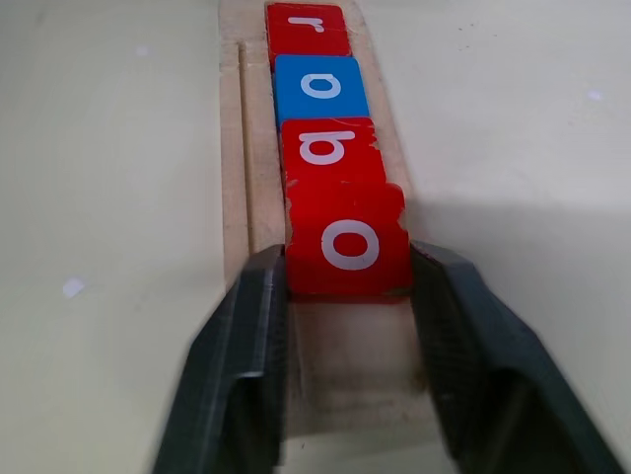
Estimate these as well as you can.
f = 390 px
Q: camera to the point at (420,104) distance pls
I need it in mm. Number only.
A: 153
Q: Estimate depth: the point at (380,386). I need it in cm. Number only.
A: 9.7
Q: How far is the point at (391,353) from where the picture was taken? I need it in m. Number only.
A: 0.101
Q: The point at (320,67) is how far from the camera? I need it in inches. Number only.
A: 5.5
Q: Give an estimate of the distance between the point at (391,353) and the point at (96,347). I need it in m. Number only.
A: 0.077
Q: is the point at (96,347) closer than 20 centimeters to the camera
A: Yes.
